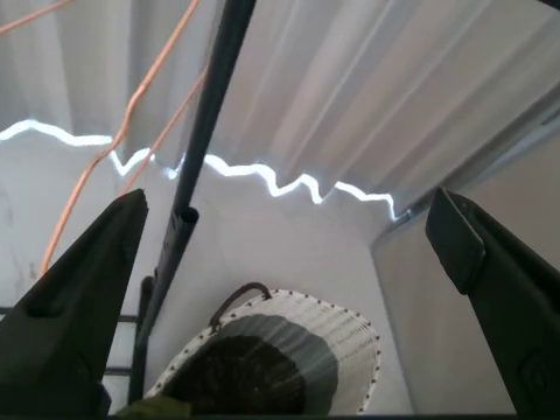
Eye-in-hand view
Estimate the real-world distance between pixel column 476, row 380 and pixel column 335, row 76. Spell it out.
Ninety-eight centimetres.
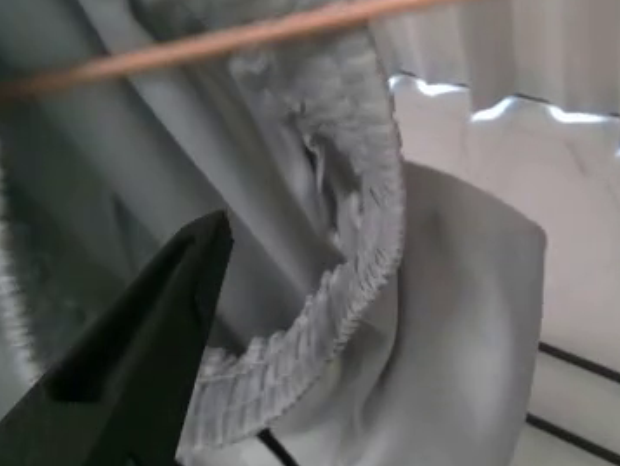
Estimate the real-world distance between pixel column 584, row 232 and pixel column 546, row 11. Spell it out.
Fifty-two centimetres.
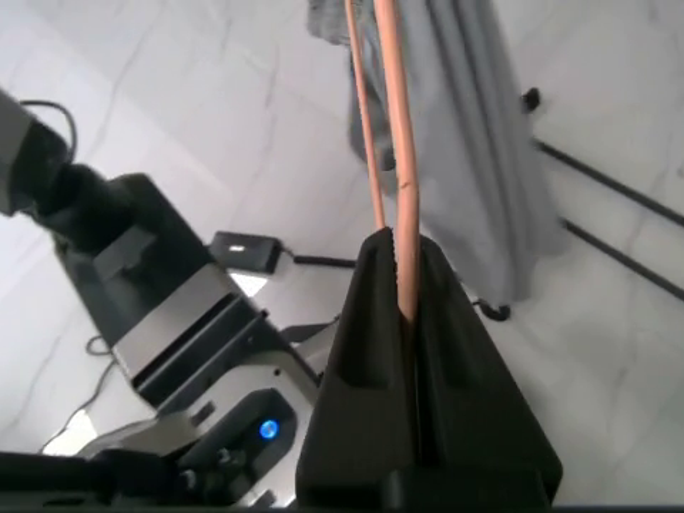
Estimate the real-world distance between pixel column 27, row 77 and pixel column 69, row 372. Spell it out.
One hundred forty-seven centimetres.
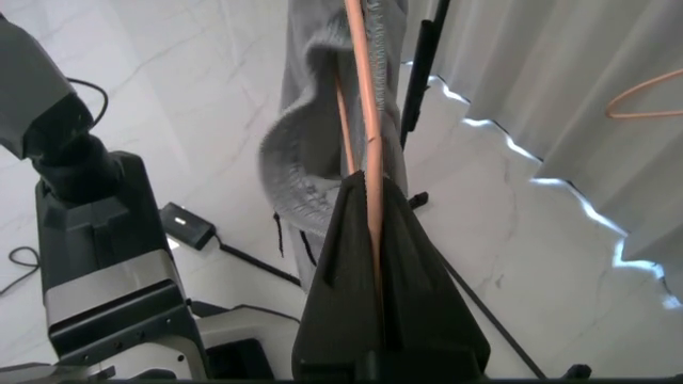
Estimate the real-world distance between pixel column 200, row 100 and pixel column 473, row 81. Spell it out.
One hundred twenty-nine centimetres.
